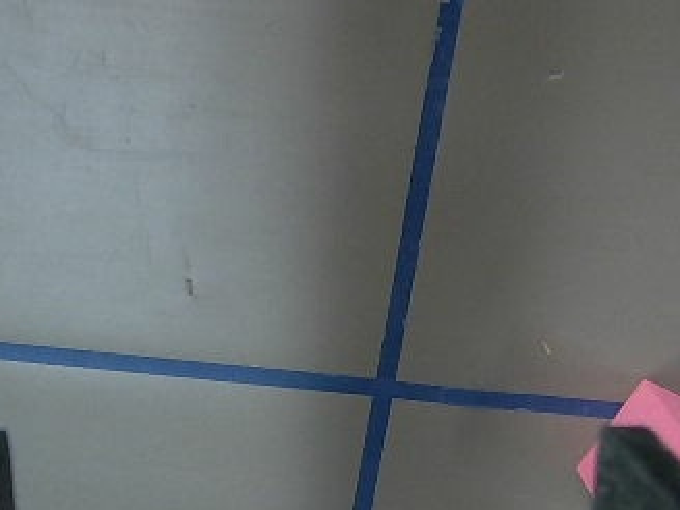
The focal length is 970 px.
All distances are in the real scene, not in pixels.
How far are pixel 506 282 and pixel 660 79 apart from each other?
11.6 centimetres

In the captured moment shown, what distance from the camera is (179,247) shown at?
462 mm

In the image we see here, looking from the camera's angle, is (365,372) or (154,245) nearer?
(154,245)

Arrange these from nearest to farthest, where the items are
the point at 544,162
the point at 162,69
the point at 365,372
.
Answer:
the point at 162,69, the point at 544,162, the point at 365,372

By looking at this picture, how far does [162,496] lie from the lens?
0.51m

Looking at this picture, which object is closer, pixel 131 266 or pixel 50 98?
pixel 50 98

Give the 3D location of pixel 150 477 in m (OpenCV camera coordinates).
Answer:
(-0.100, 0.117, 0.508)

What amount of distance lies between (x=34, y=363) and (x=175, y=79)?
163 mm

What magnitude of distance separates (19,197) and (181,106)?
9.0 centimetres

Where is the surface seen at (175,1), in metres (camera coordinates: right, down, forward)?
(-0.072, -0.112, 0.419)

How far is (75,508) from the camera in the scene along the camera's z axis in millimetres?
512

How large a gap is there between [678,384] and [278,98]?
0.25 m

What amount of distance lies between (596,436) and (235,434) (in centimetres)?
18.4

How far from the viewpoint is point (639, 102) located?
1.484 feet

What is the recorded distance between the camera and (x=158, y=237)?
459 millimetres

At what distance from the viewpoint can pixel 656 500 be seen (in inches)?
5.12

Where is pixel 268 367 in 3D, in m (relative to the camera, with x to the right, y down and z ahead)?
(-0.036, 0.057, 0.489)

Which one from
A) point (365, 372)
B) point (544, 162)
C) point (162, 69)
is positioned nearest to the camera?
point (162, 69)

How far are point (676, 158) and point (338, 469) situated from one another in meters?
0.23

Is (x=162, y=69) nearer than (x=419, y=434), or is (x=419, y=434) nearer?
(x=162, y=69)

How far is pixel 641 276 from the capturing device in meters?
0.48

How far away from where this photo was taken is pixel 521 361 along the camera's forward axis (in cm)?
49.8

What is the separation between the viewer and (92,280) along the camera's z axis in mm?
465
